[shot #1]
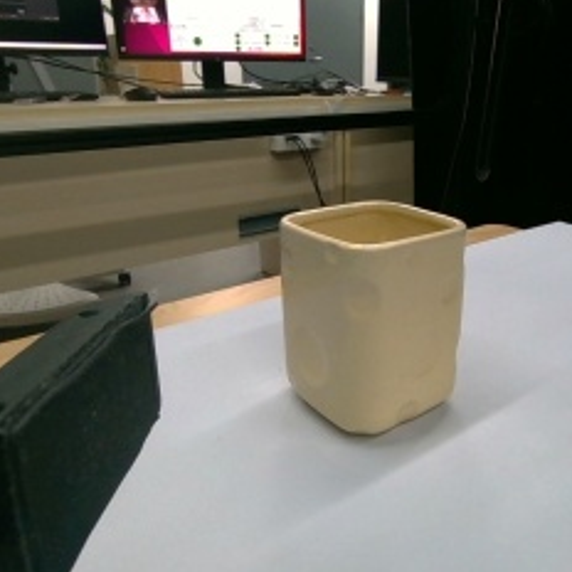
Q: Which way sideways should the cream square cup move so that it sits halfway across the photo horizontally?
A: left
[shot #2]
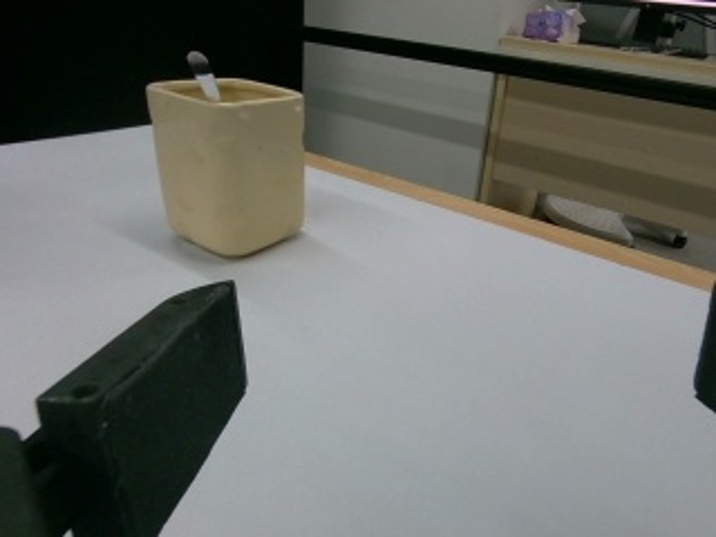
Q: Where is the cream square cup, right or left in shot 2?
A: left
